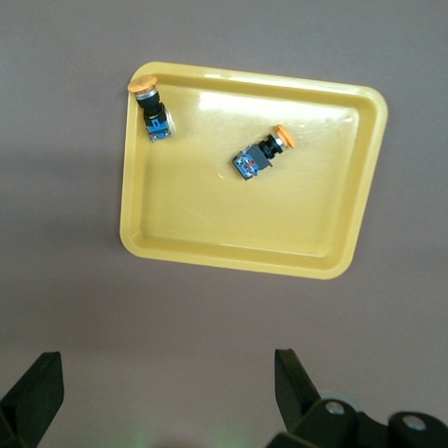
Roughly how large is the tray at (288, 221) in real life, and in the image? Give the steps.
True span ≈ 33.1 cm
Edges: (125, 156), (370, 186)
Span in pixels = √((370 - 125)² + (186 - 156)²) = 247 px
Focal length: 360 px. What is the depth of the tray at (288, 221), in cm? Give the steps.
Distance from the camera = focal length × true span / span in pixels = 360 × 33.1 / 247 = 48.2 cm
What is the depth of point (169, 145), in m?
0.505
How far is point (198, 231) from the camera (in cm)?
53.7
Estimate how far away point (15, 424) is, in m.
0.112
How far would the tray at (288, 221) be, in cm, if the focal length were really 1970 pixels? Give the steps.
Distance from the camera = focal length × true span / span in pixels = 1970 × 33.1 / 247 = 264.0 cm
